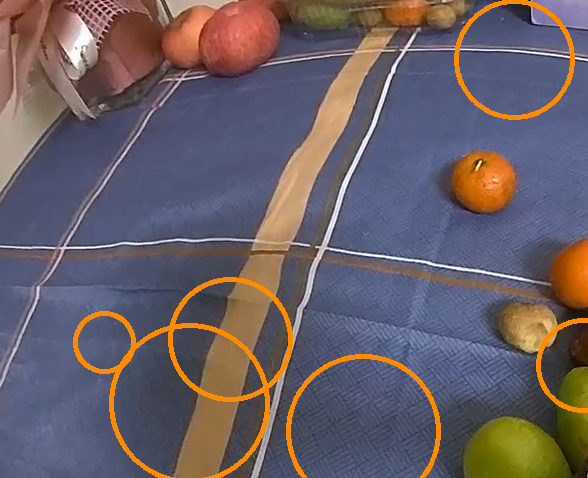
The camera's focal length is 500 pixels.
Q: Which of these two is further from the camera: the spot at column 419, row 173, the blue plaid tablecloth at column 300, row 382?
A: The spot at column 419, row 173
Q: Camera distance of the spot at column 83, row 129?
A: 534 mm
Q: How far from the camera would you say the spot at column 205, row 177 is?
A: 366 mm
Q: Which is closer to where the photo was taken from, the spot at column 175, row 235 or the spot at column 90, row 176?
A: The spot at column 175, row 235
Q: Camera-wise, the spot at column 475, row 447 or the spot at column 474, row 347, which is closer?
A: The spot at column 475, row 447
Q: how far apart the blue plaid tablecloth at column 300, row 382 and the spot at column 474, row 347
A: 84 mm
